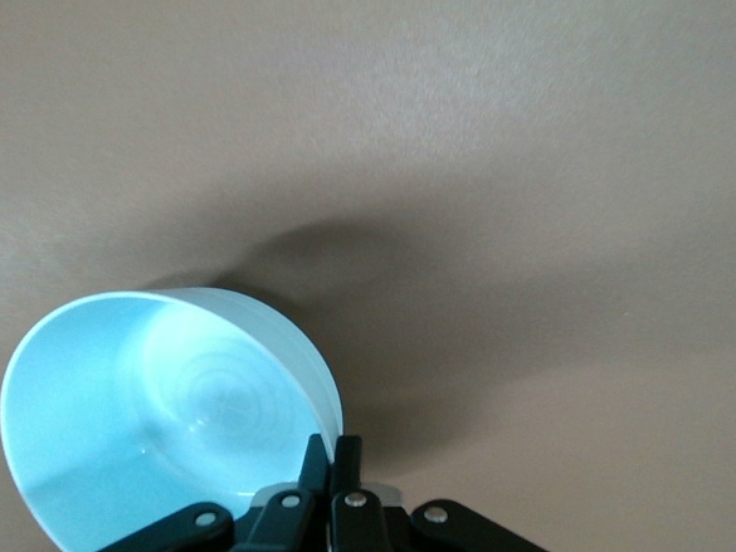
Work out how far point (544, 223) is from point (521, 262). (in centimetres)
1.7 centimeters
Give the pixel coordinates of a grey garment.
not in this picture
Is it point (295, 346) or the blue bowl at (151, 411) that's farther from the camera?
the blue bowl at (151, 411)
